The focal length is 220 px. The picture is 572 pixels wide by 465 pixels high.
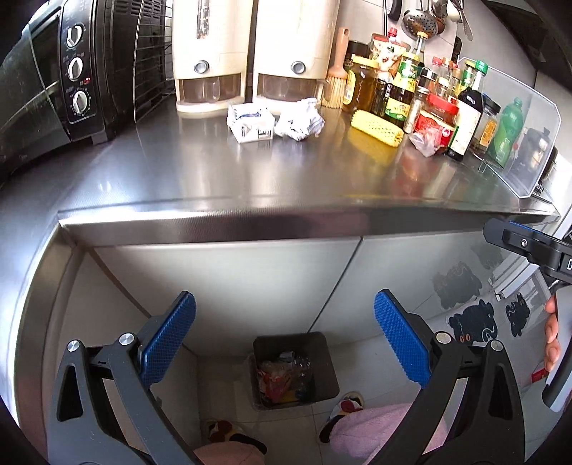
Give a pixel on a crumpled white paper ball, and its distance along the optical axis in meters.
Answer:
(300,120), 0.254 meters

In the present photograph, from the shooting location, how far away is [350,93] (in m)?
0.404

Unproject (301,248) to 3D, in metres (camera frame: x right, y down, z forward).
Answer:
(0.019, 0.021, 0.266)

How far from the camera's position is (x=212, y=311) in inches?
14.92

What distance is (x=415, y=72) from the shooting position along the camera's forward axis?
0.301 metres

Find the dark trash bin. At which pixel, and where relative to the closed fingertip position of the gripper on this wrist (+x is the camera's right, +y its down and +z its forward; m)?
(324, 343), offset (0.102, 0.269, 0.400)

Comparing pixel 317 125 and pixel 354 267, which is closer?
pixel 317 125

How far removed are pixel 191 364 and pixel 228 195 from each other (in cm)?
70.3

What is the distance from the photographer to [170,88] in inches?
19.43

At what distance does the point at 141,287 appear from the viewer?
0.293 metres

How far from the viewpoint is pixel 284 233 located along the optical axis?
7.71 inches

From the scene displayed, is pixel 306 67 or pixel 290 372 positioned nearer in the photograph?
pixel 306 67

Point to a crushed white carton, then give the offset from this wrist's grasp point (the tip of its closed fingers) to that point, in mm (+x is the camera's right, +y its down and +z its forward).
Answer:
(250, 121), offset (-44, -170, 118)

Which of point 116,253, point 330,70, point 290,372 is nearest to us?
point 116,253

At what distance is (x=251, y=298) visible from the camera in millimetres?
352

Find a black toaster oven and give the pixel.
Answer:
[46, 79]

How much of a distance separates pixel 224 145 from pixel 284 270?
0.186 meters

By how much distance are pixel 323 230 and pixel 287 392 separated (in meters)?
0.615

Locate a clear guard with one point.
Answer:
(525, 143)

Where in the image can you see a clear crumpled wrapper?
[425,139]

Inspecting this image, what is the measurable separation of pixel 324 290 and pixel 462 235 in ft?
0.950

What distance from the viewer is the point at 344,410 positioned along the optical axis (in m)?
0.592

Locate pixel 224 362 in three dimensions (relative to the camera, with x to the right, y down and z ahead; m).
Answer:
(-0.244, 0.524, 0.736)
